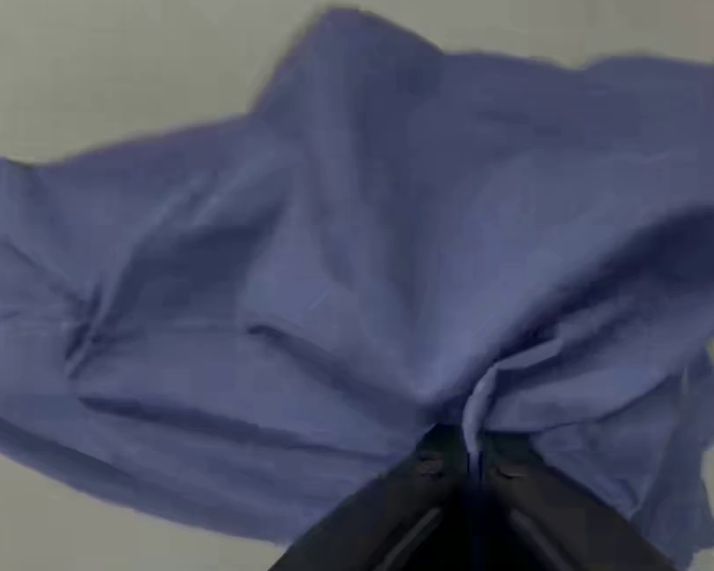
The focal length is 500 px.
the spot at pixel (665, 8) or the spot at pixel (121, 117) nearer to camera the spot at pixel (665, 8)
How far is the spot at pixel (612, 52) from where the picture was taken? roughly 6.8 in
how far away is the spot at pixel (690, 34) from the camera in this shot roughly 6.3 in
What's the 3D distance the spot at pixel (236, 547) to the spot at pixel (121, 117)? roughly 10.1 in
